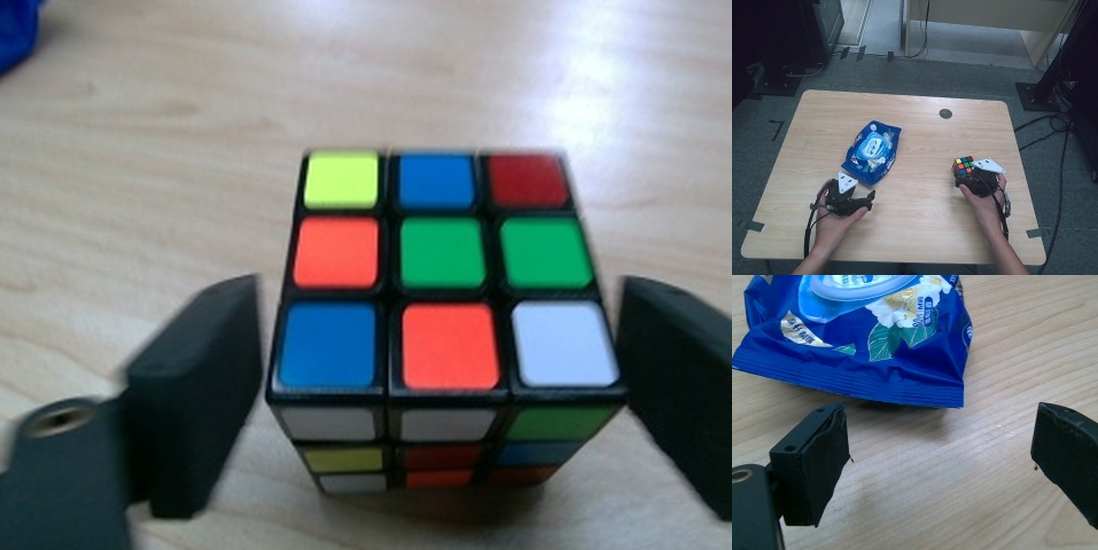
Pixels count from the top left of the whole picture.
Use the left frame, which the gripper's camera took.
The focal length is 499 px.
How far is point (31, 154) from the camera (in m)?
0.192
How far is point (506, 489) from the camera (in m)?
0.120
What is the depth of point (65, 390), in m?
0.135
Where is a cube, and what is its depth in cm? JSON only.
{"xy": [445, 310], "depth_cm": 7.3}
